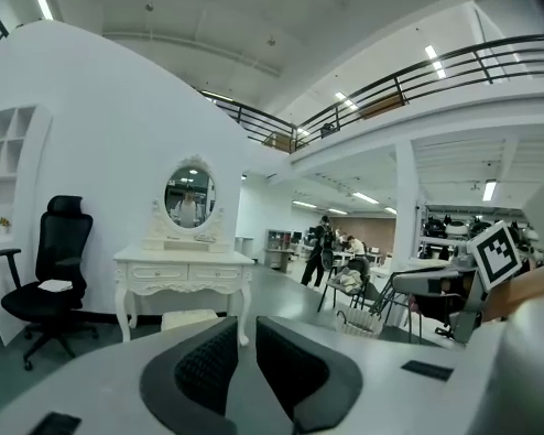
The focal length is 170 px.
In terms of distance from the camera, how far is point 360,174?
3.872 meters

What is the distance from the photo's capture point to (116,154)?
976mm

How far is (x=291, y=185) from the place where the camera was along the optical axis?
514.3 cm

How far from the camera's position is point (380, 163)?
122.28 inches

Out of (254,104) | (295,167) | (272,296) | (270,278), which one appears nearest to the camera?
(272,296)

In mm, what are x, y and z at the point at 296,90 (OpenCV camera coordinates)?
(738, -3362, 3954)

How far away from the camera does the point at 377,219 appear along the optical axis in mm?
6112

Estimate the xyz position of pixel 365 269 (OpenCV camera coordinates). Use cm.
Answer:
(117.9, 61.7, 192.1)

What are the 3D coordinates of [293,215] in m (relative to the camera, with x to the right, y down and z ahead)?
(0.699, -0.076, 5.430)

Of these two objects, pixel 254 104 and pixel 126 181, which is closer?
pixel 126 181

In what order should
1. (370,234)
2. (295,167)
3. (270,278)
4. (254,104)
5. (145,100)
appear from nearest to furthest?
(145,100)
(270,278)
(295,167)
(254,104)
(370,234)

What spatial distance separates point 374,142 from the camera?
219.0cm

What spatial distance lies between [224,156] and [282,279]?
2.820 metres

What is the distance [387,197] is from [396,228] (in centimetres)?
402.0

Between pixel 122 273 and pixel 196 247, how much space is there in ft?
2.016

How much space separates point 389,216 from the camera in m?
5.760

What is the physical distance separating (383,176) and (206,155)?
3.975 meters

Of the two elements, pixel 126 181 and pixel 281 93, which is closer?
pixel 126 181

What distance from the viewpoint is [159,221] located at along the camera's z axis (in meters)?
1.170

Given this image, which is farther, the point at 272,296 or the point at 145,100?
the point at 272,296

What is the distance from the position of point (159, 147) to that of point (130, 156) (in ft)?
0.834

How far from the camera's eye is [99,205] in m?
0.912

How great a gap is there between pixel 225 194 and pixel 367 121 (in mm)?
2328
